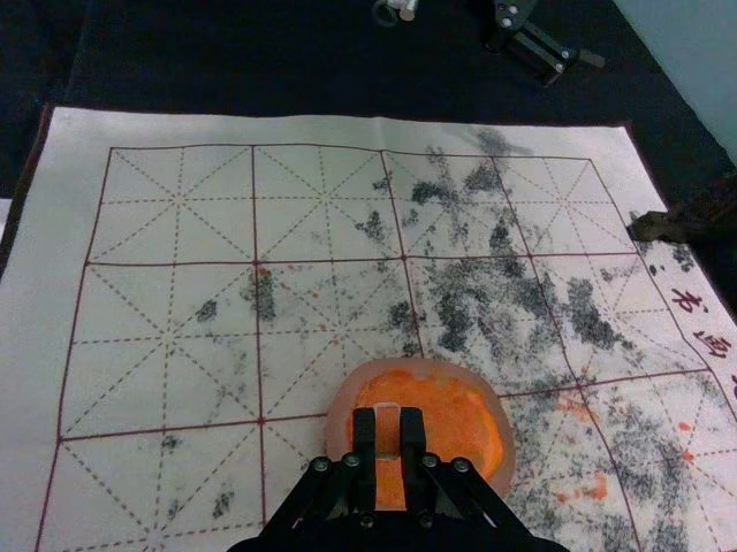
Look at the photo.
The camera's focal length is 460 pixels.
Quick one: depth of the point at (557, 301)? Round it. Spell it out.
Thirty-two centimetres
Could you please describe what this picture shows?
A black gripper reaches over a round, shallow object with an orange surface, which sits on a white sheet marked with a red grid, dashed lines and dark smudges, all on a dark surface.
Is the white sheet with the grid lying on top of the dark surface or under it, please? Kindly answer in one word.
On
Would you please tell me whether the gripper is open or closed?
Slightly open
